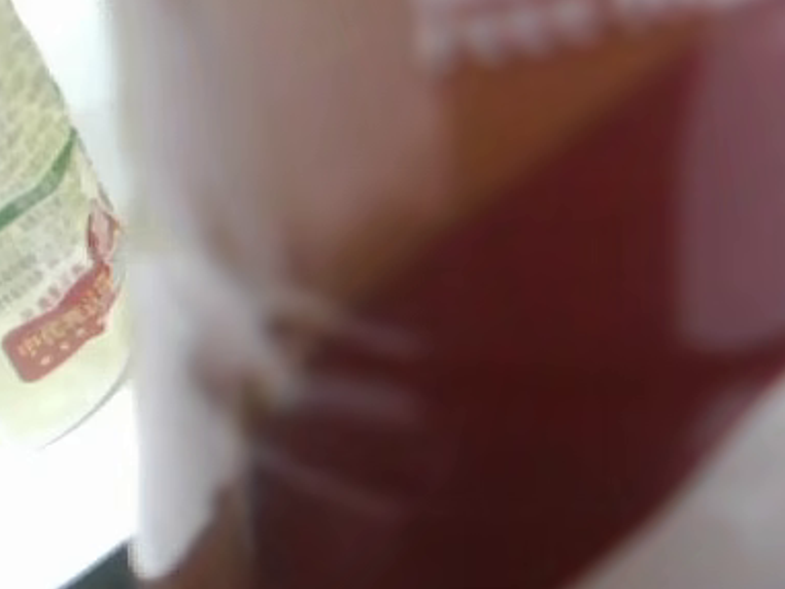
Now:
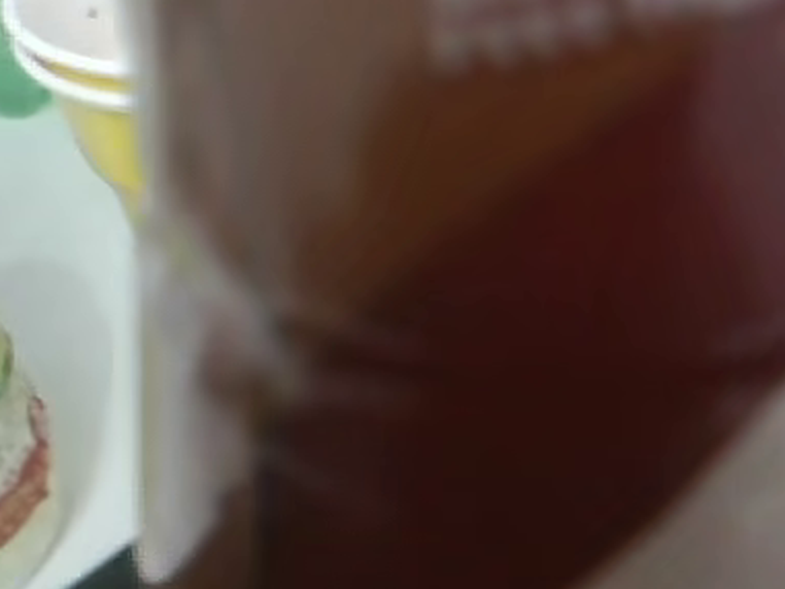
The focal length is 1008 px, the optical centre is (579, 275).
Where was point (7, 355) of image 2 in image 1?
[64, 149]
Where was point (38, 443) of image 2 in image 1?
[95, 266]
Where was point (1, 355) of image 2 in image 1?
[54, 147]
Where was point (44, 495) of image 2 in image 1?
[99, 330]
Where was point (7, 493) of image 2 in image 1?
[45, 317]
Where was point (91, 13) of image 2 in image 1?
out of view
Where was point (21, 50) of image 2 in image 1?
out of view
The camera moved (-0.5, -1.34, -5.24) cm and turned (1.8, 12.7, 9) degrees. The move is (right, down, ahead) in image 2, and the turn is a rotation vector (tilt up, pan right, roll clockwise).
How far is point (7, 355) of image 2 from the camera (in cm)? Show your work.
Same point in image 1: (64, 149)
Lens distortion: small
Corrected for the turn = (64, 149) rotated by (-1.8, -12.7, -9) degrees = (-271, 278)
Disparity in x = -271 - 7 = -278 px
Pixels from centre = -271 - 579 = -850 px
Depth = (focal length * move right - pixels from centre * move ahead) / disparity = (1008 * (-0.5) - (-850) * (-5.24)) / (-278) = (-504 - 4454) / (-278) = -4958 / (-278) = 17.8 cm
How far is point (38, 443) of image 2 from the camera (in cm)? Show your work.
Same point in image 1: (95, 266)
Lens distortion: small
Corrected for the turn = (95, 266) rotated by (-1.8, -12.7, -9) degrees = (-210, 405)
Disparity in x = -210 - 38 = -248 px
Pixels from centre = -210 - 579 = -789 px
Depth = (focal length * move right - pixels from centre * move ahead) / disparity = (1008 * (-0.5) - (-789) * (-5.24)) / (-248) = (-504 - 4134.36) / (-248) = -4638.36 / (-248) = 18.7 cm
